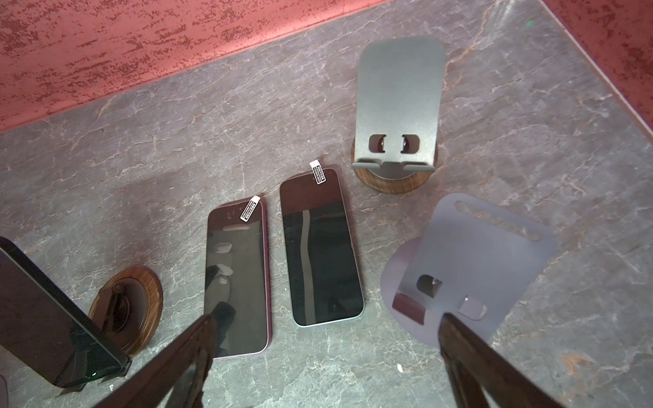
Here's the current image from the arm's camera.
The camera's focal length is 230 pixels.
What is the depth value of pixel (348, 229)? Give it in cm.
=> ~23.7cm
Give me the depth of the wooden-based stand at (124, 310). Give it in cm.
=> ~25.2cm
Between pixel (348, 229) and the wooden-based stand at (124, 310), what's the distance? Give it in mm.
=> ~259mm
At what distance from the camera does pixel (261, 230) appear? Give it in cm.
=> ~25.6cm
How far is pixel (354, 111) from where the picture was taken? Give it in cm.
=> ~29.5cm
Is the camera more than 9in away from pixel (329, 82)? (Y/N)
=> Y
